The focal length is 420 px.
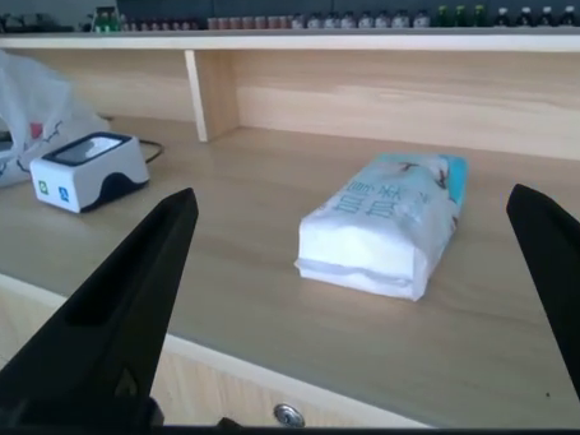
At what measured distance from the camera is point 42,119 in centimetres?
67.7

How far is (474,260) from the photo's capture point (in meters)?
0.393

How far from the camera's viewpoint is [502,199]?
1.571 feet

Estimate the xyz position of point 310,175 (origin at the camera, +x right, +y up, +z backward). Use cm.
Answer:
(3.1, 6.1, -61.2)

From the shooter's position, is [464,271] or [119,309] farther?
[464,271]

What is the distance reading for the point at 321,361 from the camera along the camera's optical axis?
313mm

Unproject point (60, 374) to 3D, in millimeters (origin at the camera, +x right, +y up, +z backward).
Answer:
(-35, -24, -68)

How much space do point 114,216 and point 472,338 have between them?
0.442 meters

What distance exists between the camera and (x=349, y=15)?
2108 mm

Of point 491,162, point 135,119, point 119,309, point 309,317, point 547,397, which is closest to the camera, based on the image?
point 119,309

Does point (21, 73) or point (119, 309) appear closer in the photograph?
point (119, 309)

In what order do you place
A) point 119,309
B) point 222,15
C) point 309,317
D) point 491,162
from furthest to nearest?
point 222,15, point 491,162, point 309,317, point 119,309

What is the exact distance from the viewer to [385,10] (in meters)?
2.031

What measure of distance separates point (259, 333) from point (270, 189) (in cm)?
28.2

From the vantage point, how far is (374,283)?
0.344m

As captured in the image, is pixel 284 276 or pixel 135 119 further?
pixel 135 119

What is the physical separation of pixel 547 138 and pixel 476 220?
0.217 m

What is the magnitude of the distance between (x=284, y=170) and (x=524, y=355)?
421 millimetres

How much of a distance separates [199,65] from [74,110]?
0.220 m

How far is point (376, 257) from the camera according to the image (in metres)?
0.335

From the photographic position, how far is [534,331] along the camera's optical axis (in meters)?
0.323

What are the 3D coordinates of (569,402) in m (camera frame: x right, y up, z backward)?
(0.189, -0.126, -0.267)
